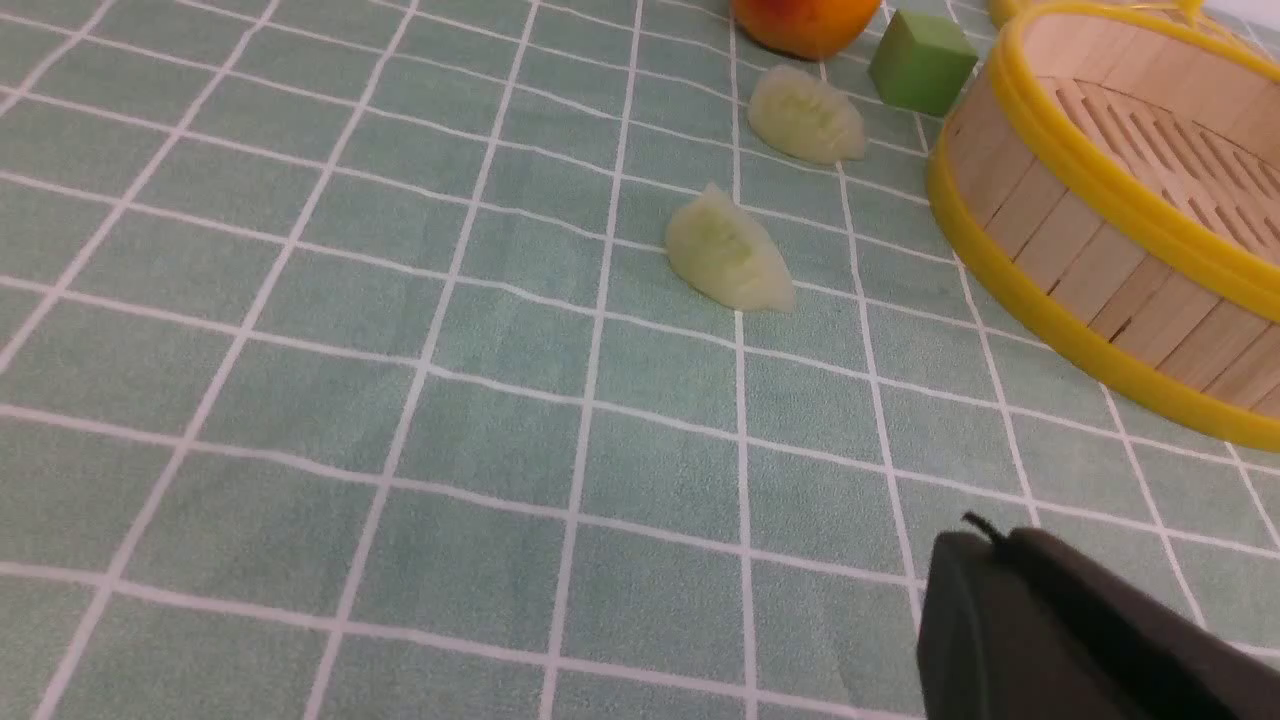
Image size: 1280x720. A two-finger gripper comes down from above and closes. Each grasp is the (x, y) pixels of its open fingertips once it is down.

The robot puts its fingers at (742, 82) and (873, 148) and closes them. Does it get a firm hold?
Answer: Yes

